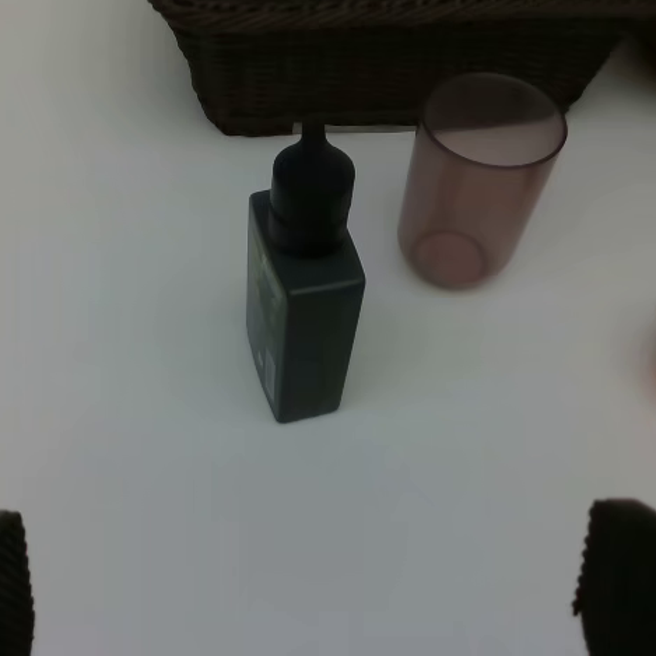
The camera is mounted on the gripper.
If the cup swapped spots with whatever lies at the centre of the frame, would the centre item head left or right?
right
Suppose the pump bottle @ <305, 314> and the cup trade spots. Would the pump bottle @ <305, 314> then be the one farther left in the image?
no
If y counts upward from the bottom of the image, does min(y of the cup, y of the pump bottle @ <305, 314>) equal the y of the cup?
no
